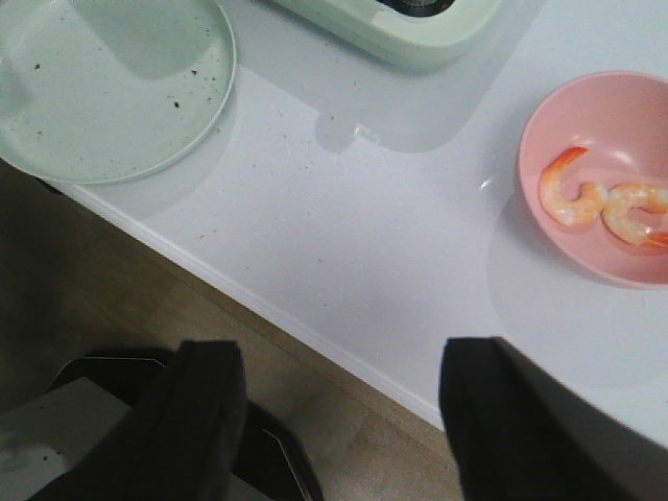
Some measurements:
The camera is 12.9 inches above the table.
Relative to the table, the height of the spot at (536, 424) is 9.5 inches.
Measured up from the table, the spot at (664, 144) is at 1.3 inches.
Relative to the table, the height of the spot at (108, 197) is 0.0 inches.
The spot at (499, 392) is 9.2 inches above the table.
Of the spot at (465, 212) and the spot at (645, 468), the spot at (645, 468) is higher.
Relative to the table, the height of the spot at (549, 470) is 9.7 inches.
